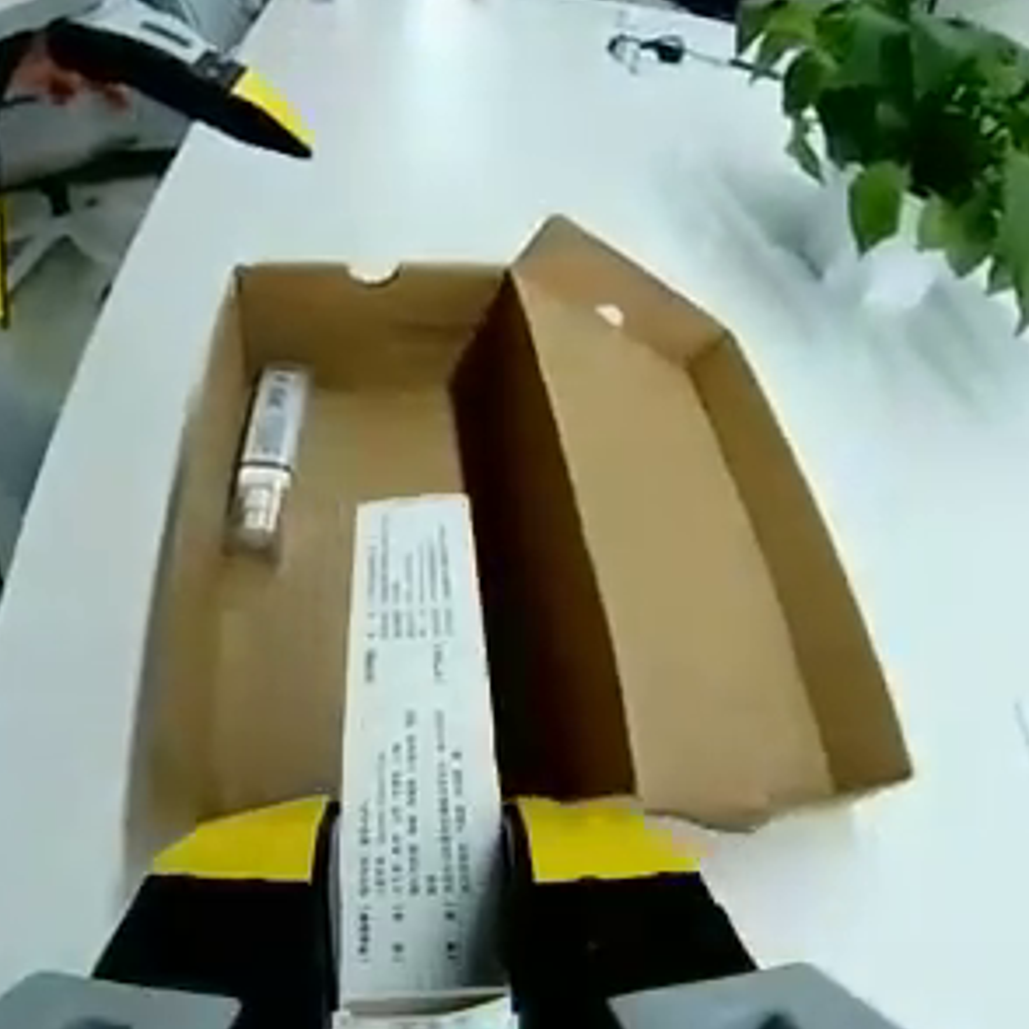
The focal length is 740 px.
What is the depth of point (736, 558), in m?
0.350
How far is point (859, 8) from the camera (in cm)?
40.1
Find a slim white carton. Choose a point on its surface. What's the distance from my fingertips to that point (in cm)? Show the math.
Where the fingertips would meet: pixel (485, 781), depth ≈ 12.8 cm
Slim white carton: pixel (414, 740), depth ≈ 12.3 cm
Forward = object depth - fingertip depth = 12.3 - 12.8 = -0.5 cm
Right of the fingertips ≈ -1.3 cm
Down from the fingertips ≈ -1.0 cm
Distance = √(forward² + right² + down²) = √((-0.5)² + (-1.3)² + (-1.0)²) = 1.7 cm
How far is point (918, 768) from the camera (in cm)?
30.0
